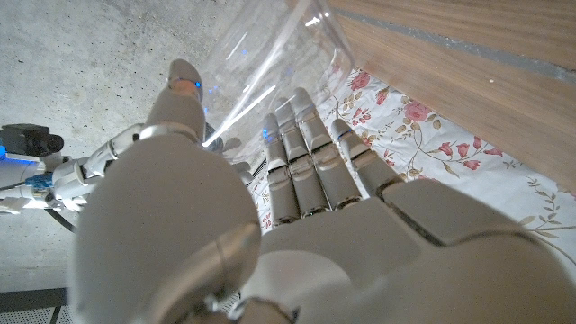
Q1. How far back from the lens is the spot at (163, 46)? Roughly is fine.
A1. 0.55 m

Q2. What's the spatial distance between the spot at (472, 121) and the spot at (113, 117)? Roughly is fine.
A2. 0.88 m

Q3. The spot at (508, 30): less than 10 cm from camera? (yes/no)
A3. no

